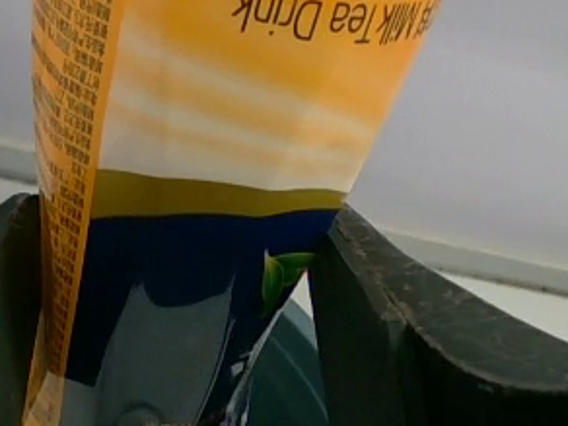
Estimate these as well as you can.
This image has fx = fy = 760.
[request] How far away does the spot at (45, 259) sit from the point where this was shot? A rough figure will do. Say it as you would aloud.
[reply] Twelve centimetres.
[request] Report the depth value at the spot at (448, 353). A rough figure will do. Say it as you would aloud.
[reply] Eight centimetres.
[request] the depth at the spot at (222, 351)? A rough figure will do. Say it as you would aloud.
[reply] Twelve centimetres.
